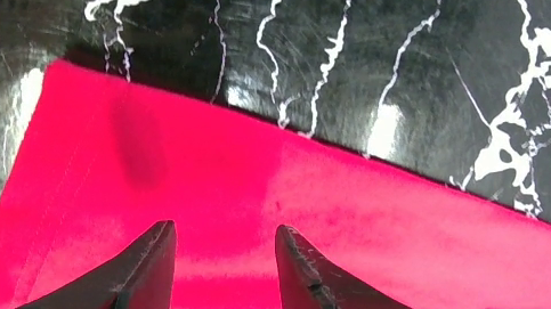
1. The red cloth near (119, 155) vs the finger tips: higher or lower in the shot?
higher
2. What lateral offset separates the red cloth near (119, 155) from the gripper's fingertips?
left 38 mm
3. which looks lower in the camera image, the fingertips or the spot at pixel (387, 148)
the fingertips
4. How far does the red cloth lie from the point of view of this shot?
157 mm
